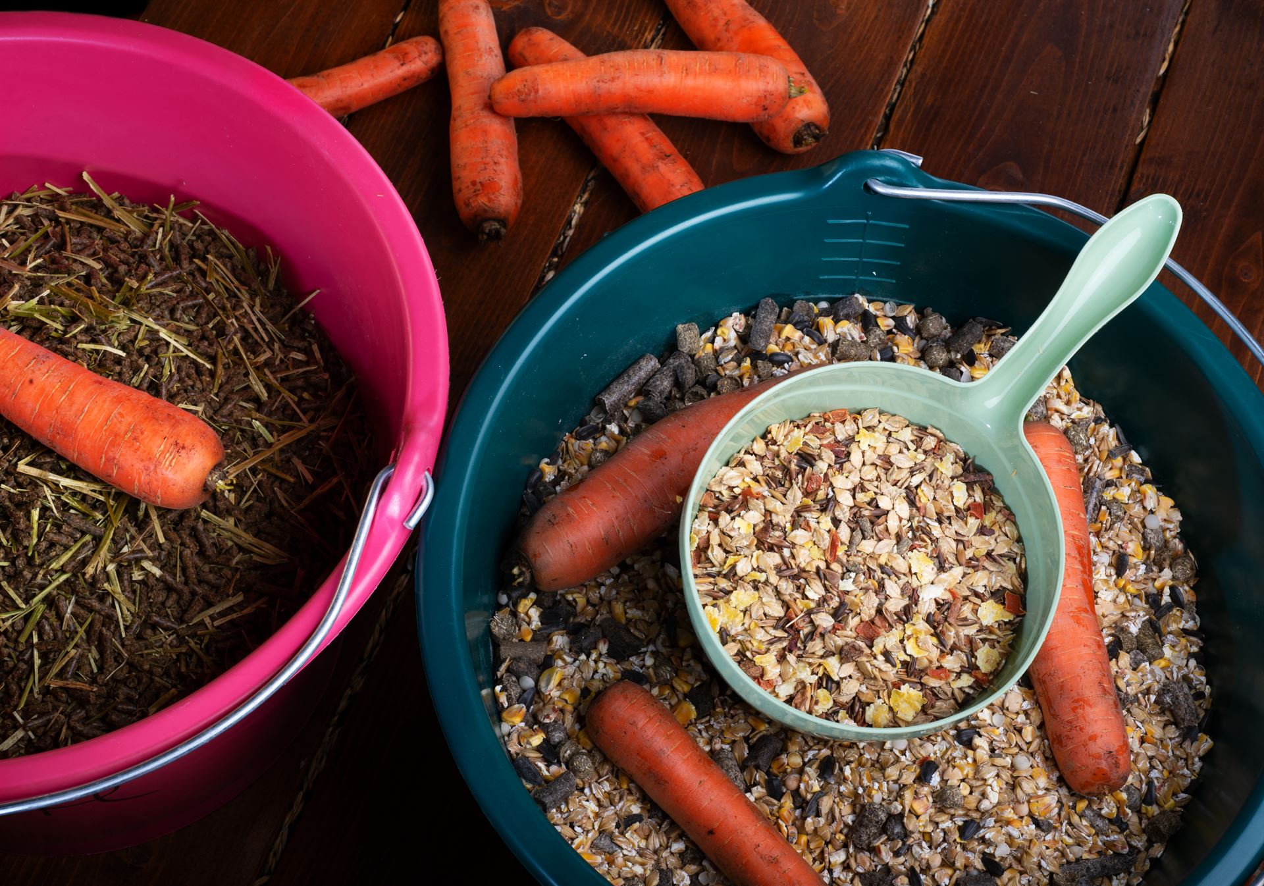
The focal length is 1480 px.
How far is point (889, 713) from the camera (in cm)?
54.0
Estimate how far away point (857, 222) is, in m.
0.60
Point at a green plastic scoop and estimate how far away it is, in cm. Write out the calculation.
Location: (968, 430)
Endpoints: (737, 692), (1173, 203)
Apparent size = √((1173 − 737)² + (692 − 203)²) = 655 px
Actual size ≈ 24.3 cm
Depth = focal length × actual size ÷ apparent size = 1480 × 24.3 ÷ 655 = 54.9 cm
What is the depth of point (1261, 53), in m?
0.70
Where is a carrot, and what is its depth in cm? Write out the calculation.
Location: (1076, 645)
Endpoints: (1051, 425), (1093, 794)
Apparent size = √((1093 − 1051)² + (794 − 425)²) = 371 px
Actual size ≈ 14.1 cm
Depth = focal length × actual size ÷ apparent size = 1480 × 14.1 ÷ 371 = 56.2 cm
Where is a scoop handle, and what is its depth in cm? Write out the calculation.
Location: (1082, 305)
Endpoints: (983, 416), (1173, 201)
Apparent size = √((1173 − 983)² + (416 − 201)²) = 287 px
Actual size ≈ 10.2 cm
Depth = focal length × actual size ÷ apparent size = 1480 × 10.2 ÷ 287 = 52.6 cm
